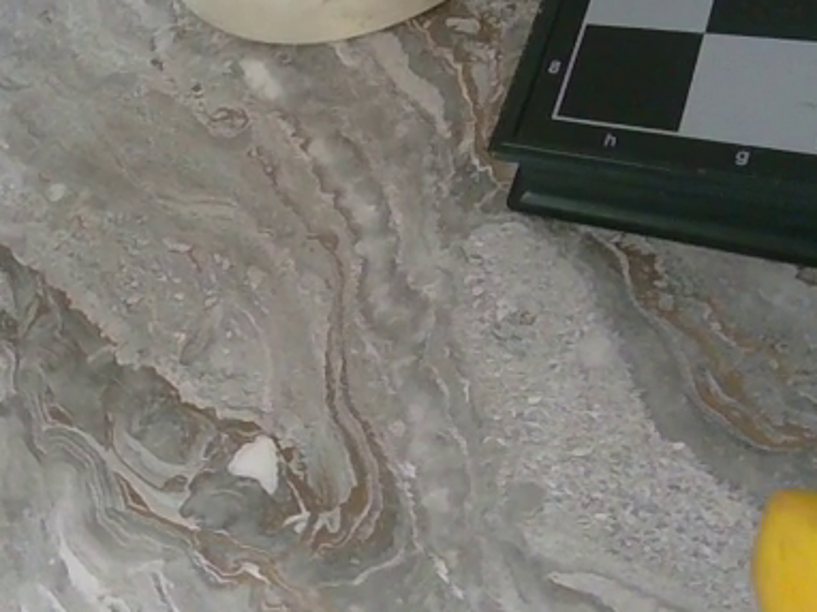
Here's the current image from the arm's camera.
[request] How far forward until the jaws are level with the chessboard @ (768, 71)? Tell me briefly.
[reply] About 19 centimeters along the axis.
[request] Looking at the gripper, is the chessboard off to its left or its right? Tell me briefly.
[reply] Right, no doubt.
